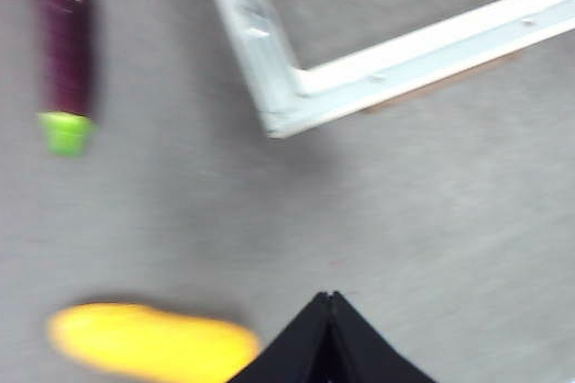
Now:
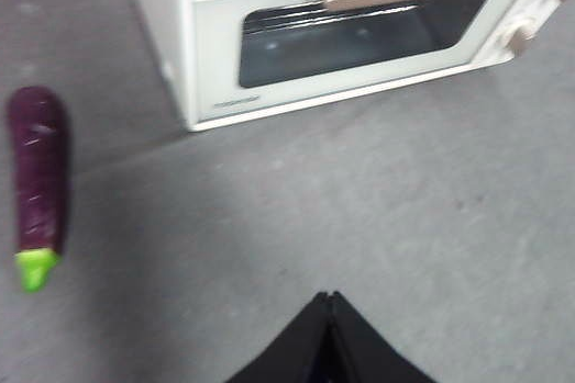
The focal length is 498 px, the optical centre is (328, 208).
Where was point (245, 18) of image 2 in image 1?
out of view
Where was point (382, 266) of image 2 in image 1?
[424, 117]
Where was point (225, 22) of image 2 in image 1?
out of view
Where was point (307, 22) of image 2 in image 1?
out of view
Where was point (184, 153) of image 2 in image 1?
[207, 12]
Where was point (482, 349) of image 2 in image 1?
[541, 201]
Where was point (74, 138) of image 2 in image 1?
[99, 8]
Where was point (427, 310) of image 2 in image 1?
[476, 161]
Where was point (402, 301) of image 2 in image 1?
[447, 153]
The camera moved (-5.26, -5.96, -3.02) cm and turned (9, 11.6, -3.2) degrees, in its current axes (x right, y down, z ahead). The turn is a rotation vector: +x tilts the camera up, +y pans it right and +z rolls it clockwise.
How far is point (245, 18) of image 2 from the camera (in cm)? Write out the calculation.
Match in image 1: out of view, so can't triangulate
Depth ≈ 33.6 cm
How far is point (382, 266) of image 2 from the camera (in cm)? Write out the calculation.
Match in image 1: (424, 117)
Lens distortion: small
With the camera's turn undone = (424, 117) rotated by (-9, -11.6, 3.2) degrees = (324, 200)
Shift in y = 200 − 266 = -66 px
Pixels from centre = 200 − 208 = -8 px
Depth = (focal length × move down − pixels from centre × move ahead) ÷ shift = (498 × (-5.96) − (-8) × (-3.02)) ÷ (-66) = (-2968.08 − 24.16) ÷ (-66) = -2992.24 ÷ (-66) = 45.3 cm
